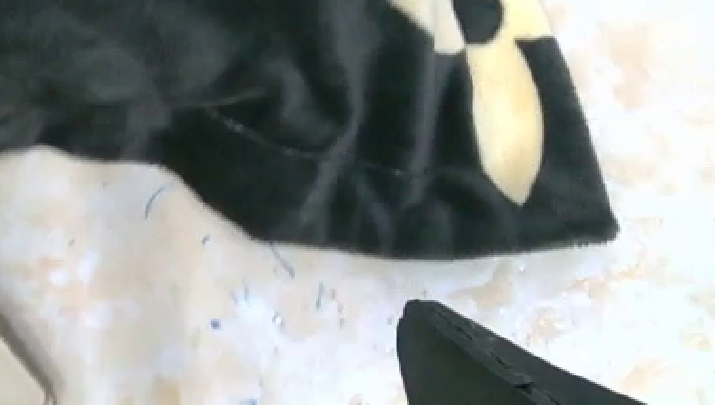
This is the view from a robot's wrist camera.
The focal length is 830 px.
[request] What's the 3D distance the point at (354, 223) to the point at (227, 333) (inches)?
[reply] 2.7
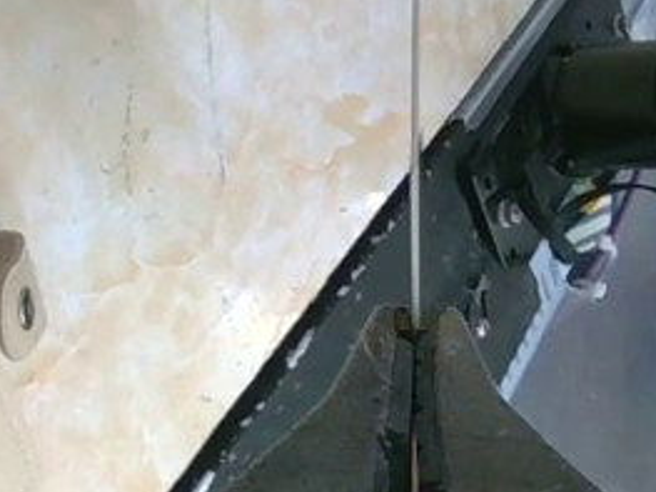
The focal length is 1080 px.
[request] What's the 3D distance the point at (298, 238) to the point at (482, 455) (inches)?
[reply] 11.5
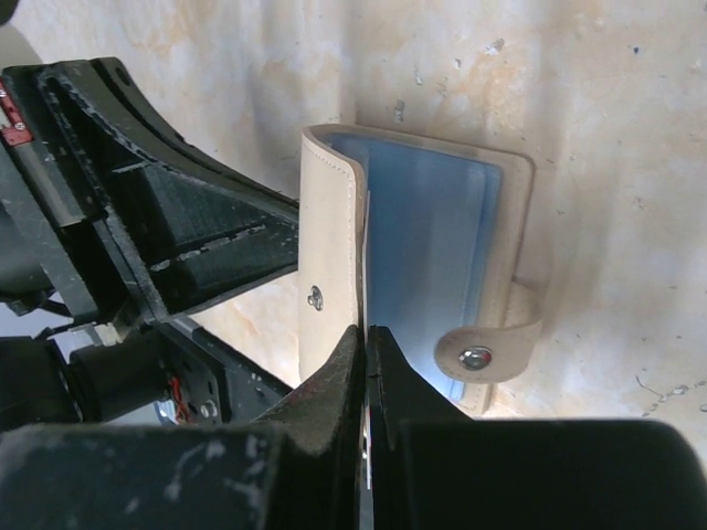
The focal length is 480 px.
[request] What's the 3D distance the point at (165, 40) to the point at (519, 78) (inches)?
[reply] 9.2
